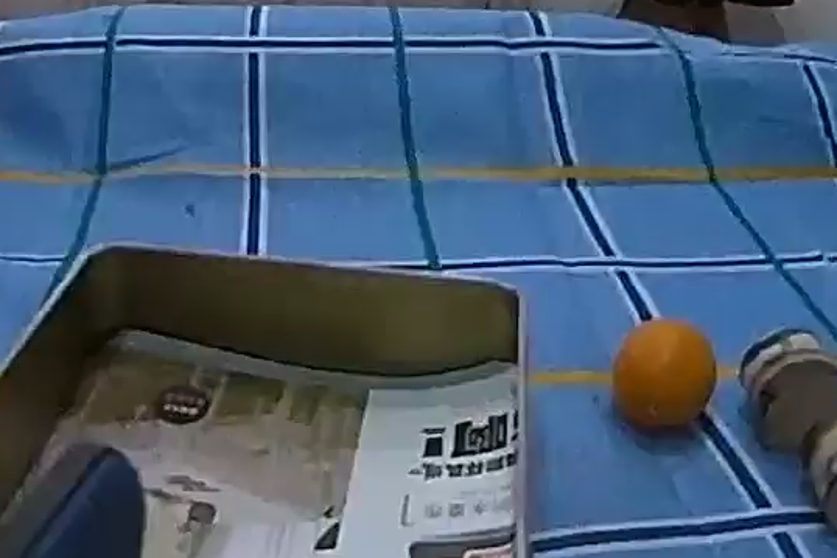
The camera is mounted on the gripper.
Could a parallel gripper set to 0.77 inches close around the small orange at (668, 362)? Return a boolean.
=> False
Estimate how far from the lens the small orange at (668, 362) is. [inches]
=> 12.1 inches.
